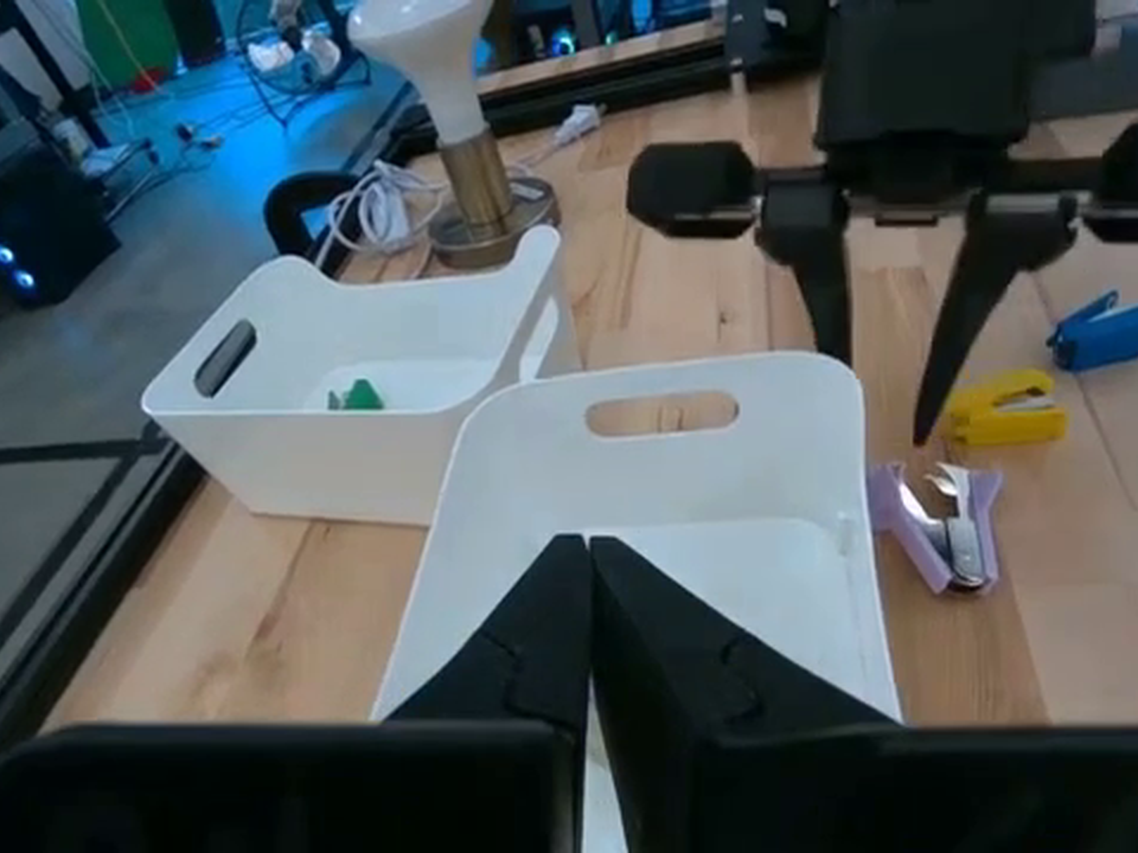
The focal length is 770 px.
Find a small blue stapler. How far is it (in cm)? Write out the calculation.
Location: (1108, 332)
Opposite edges: (1093, 303), (1121, 361)
Size in the image = sqrt((1121 - 1093)**2 + (361 - 303)**2) = 64 px
Physical size ~ 2.7 cm
Depth = focal length * physical size / size in the image = 770 * 2.7 / 64 = 32.5 cm
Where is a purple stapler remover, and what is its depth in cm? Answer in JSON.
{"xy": [949, 543], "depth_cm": 26.7}
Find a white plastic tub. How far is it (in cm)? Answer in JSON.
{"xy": [444, 340], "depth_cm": 45.0}
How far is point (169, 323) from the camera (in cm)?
264.6
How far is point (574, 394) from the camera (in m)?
0.29
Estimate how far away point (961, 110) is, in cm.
19.9
